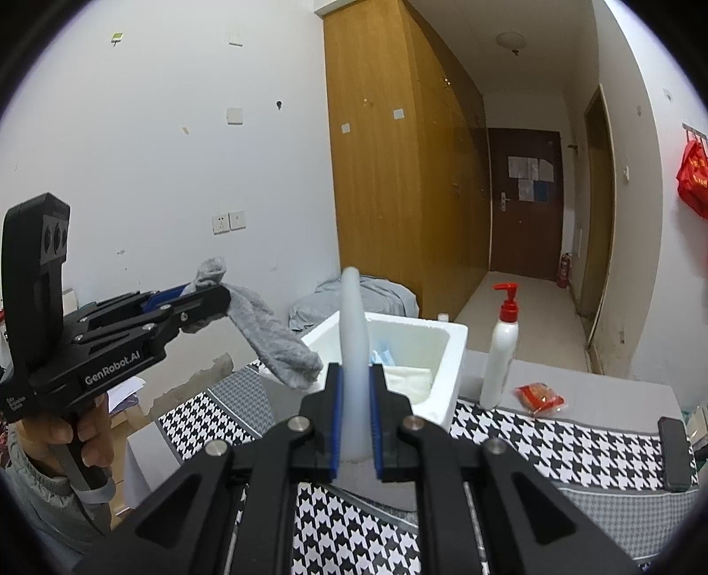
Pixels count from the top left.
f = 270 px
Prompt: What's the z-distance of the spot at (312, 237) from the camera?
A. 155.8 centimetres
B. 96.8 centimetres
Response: A

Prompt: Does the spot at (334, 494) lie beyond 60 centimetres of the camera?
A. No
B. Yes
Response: A

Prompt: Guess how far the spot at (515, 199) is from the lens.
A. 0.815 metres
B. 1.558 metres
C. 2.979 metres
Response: C

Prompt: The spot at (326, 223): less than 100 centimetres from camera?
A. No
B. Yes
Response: A

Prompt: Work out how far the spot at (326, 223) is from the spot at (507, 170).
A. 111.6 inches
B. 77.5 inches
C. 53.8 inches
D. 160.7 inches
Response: A

